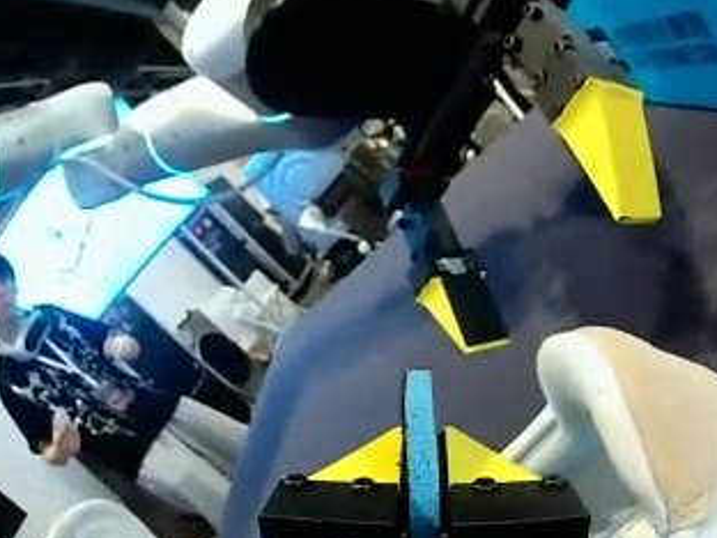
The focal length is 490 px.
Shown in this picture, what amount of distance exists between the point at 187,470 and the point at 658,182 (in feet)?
5.248

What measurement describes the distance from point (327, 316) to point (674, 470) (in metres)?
0.719

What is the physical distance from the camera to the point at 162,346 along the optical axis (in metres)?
2.930

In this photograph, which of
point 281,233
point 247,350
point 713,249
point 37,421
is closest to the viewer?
point 713,249

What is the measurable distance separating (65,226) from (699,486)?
7.431 feet

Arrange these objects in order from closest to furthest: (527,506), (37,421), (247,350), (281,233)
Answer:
1. (527,506)
2. (37,421)
3. (247,350)
4. (281,233)

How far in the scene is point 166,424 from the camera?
158.1cm

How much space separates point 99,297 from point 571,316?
2.021m

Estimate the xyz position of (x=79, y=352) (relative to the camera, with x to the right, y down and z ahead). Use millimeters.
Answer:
(-1031, 307, 1546)

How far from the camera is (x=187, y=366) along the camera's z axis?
9.819 feet

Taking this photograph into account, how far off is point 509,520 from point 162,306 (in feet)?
11.885

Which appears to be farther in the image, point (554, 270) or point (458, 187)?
point (458, 187)

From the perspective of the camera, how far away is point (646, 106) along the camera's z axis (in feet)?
1.343

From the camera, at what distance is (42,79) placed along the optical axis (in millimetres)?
4888

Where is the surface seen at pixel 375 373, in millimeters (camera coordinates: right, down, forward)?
(16, 104, 473)

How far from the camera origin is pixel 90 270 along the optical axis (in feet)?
6.154

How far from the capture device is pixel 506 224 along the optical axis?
488 mm

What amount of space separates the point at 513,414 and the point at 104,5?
6.354 metres

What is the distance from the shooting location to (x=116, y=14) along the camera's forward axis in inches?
203.61

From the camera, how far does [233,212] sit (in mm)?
4390

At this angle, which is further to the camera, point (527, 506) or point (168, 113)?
point (168, 113)

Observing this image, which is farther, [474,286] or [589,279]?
[589,279]

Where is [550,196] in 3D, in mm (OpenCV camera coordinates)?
(190, -72, 451)
